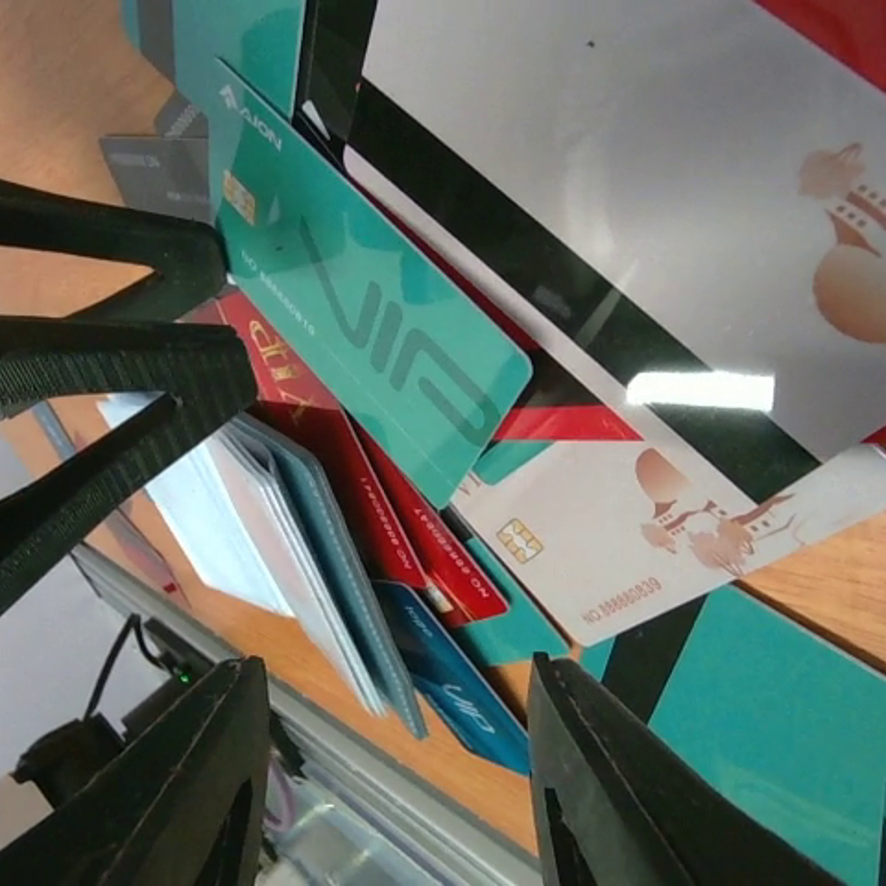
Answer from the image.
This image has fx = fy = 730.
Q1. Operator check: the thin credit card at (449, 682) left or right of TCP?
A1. right

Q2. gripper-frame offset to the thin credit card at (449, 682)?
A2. 15 mm right / 86 mm down / 90 mm forward

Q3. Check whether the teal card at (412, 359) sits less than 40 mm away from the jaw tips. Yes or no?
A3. no

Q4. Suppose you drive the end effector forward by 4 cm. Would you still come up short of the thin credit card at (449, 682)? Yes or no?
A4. yes

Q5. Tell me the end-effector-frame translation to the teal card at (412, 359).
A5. 2 mm right / 25 mm up / 60 mm forward

